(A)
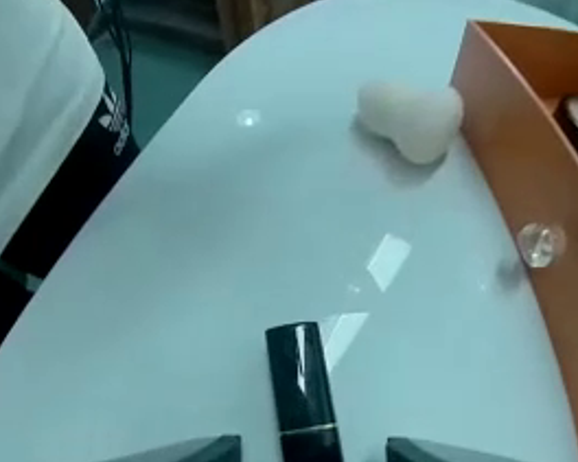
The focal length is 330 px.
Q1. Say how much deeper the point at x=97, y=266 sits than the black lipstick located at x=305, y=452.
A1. How much farther the point at x=97, y=266 is than the black lipstick located at x=305, y=452 from the camera: 2.3 in.

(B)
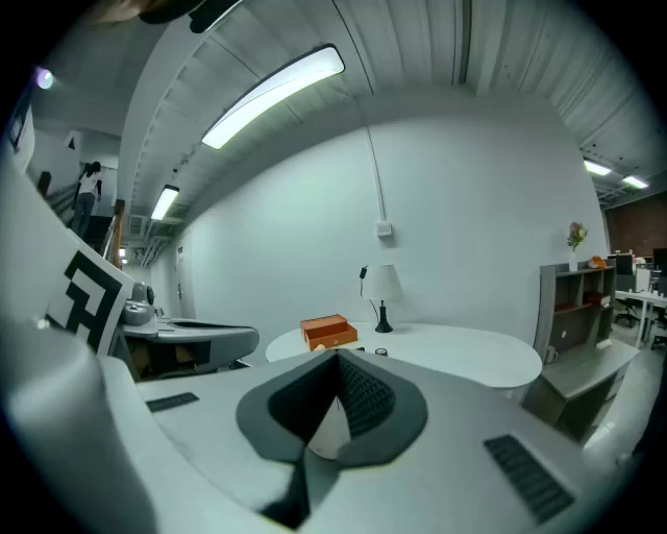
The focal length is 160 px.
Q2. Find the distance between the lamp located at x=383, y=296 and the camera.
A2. The depth of the lamp located at x=383, y=296 is 29.0 in.

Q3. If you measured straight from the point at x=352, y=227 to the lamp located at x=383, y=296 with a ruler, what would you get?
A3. Going straight from the point at x=352, y=227 to the lamp located at x=383, y=296 covers 20.3 in.

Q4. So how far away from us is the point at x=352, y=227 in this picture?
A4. The point at x=352, y=227 has a depth from the camera of 40.3 in.

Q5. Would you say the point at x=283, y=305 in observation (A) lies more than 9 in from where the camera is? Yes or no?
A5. No

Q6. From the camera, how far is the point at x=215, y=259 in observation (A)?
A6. Measured from the camera, the point at x=215, y=259 in observation (A) is 6.1 in away.

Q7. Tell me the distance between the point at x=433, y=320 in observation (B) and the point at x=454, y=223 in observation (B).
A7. The distance from the point at x=433, y=320 in observation (B) to the point at x=454, y=223 in observation (B) is 23.0 in.

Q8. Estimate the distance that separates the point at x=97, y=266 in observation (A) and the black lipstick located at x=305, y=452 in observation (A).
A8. Taking depth into account, the point at x=97, y=266 in observation (A) and the black lipstick located at x=305, y=452 in observation (A) are 5.3 in apart.

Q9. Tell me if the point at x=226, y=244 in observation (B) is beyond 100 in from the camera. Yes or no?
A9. No

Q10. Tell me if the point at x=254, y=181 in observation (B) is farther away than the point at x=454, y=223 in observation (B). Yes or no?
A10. Yes

